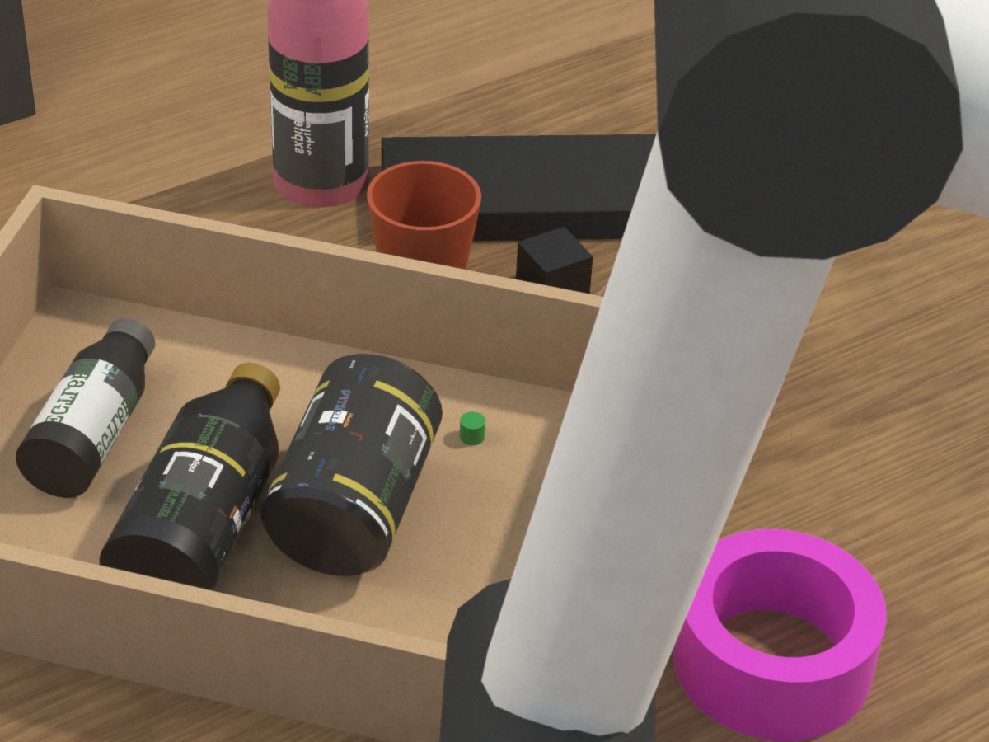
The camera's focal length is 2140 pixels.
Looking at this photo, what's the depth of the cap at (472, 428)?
1.28 m
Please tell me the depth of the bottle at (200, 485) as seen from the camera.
1.17 m
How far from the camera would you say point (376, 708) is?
1.11 m
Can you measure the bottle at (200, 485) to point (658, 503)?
0.44 m
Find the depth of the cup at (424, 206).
1.38 m
